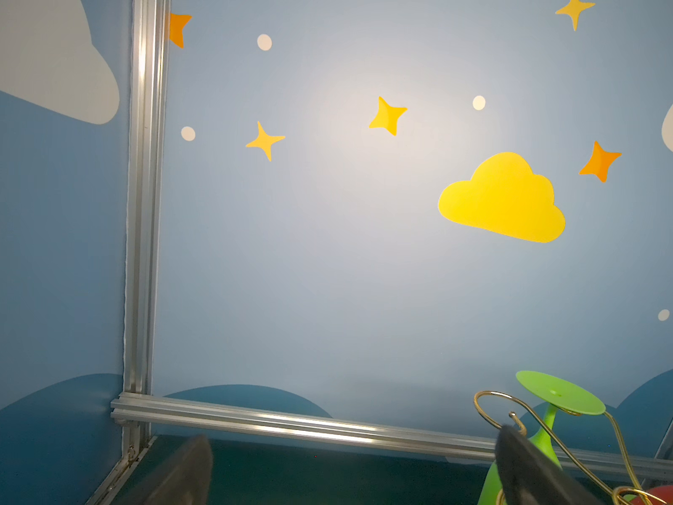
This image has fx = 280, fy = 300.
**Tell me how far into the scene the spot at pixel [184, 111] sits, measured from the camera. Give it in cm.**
Approx. 47 centimeters.

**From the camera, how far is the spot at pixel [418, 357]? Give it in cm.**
Approx. 54 centimeters.

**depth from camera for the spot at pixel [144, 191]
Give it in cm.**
Approx. 47 centimeters.

